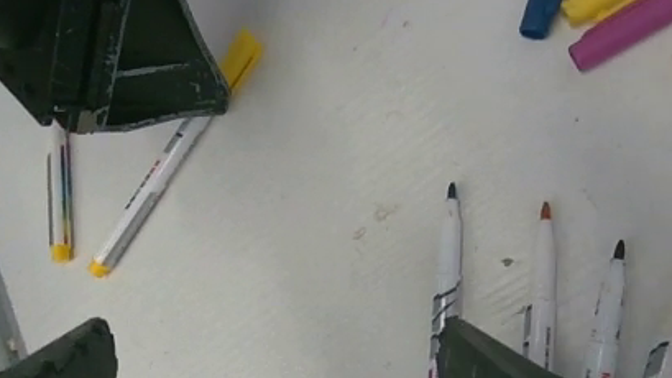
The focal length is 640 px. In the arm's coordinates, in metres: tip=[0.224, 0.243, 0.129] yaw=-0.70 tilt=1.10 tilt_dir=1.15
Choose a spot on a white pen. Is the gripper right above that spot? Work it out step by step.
White pen: pixel (669, 352)
Where the gripper would land: (415, 342)
Gap right in the image ≈ 0.086 m
Gap up in the image ≈ -0.004 m
Image right, in the arm's axes = (cos(yaw), sin(yaw)) = (cos(-0.70), sin(-0.70)) = (0.765, -0.644)
Image up, in the arm's axes = (-sin(yaw), cos(yaw)) = (0.644, 0.765)
Move = gap right × image right + gap up × image up = 0.086 × (0.765, -0.644) + (-0.004) × (0.644, 0.765) = (0.063, -0.058) m
Target = tip + move = (0.224, 0.243) + (0.063, -0.058) = (0.287, 0.185) m
Length of the move = √(0.063² + (-0.058)²) = 0.086 m
Lined up (within 0.02 m)? 0.086 ≥ 0.02, so no
